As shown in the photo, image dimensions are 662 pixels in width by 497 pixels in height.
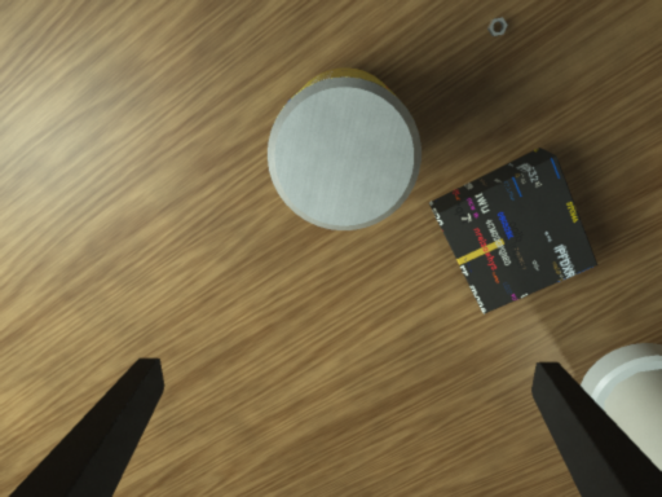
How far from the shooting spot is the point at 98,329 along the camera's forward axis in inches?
15.77

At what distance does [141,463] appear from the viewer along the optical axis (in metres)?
0.457

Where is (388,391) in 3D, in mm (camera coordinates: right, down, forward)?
(49, 122, 416)

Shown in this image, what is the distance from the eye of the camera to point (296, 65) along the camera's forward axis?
1.043ft

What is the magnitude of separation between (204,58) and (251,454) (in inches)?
13.40

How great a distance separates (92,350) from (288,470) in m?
0.207

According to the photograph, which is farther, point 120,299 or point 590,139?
point 120,299

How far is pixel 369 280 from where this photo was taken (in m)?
0.376

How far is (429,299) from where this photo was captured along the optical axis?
15.00 inches

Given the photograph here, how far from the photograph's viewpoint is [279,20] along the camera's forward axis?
0.308 m

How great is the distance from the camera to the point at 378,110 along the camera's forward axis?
0.725 ft

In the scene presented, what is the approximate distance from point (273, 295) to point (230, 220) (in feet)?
0.226

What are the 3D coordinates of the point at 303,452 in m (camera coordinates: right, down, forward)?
(-0.025, 0.187, 0.445)

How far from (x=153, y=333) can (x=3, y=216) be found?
0.141 meters

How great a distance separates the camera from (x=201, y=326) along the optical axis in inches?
15.62

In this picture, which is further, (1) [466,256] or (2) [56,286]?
(2) [56,286]

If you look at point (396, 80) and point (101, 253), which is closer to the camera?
point (396, 80)

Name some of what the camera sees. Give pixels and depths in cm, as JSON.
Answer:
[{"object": "nut", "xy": [502, 30], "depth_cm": 30.2}, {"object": "can", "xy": [344, 150], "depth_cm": 22.8}, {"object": "box", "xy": [515, 229], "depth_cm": 32.5}]
